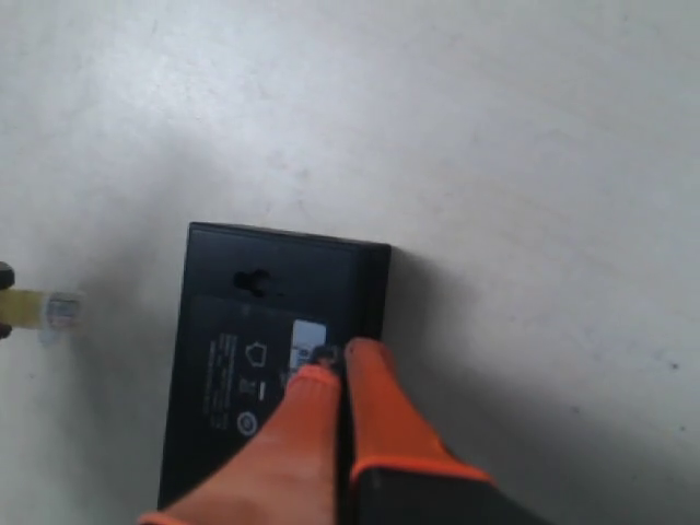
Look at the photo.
range to the point at (x=683, y=478): 121 millimetres
measured distance the point at (x=85, y=88) to the point at (x=270, y=485): 182 millimetres
depth margin the point at (x=558, y=181) over the point at (x=270, y=485): 67 millimetres
farther of the point at (x=85, y=88) and the point at (x=282, y=187): the point at (x=85, y=88)
the point at (x=184, y=188) range from camera: 181 millimetres
